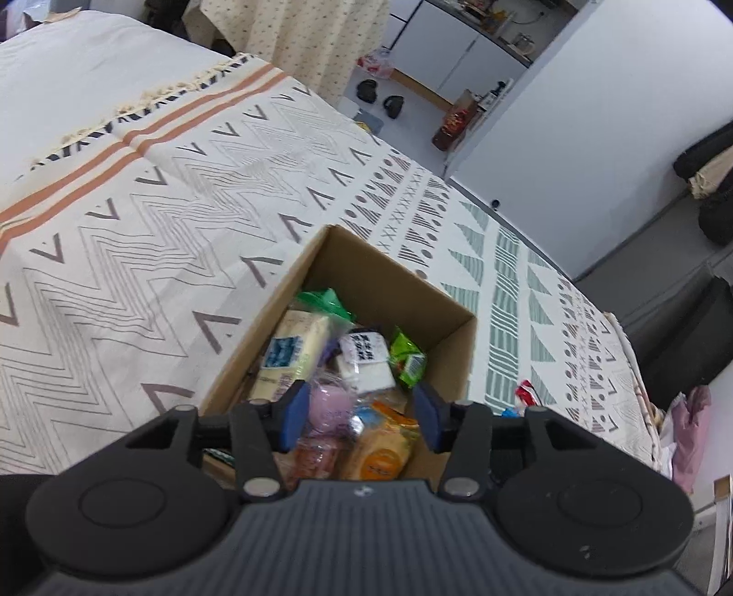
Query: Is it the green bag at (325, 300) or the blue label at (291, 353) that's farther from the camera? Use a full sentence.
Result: From the camera's viewpoint, the farther of the green bag at (325, 300) and the blue label at (291, 353) is the green bag.
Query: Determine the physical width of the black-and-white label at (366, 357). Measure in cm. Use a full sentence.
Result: The physical width of the black-and-white label at (366, 357) comes out to 2.8 centimeters.
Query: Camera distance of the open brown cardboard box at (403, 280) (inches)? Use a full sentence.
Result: The camera sees the open brown cardboard box at (403, 280) at a depth of 11.4 inches.
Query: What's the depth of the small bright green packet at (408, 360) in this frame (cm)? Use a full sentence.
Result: The range from the camera to the small bright green packet at (408, 360) is 30.3 centimeters.
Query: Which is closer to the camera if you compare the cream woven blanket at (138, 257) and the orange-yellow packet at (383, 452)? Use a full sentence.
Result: In the comparison between the cream woven blanket at (138, 257) and the orange-yellow packet at (383, 452), the closer to the camera is the orange-yellow packet.
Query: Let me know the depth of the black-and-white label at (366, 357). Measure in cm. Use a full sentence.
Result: Relative to the camera, the black-and-white label at (366, 357) sits at a depth of 29.6 centimeters.
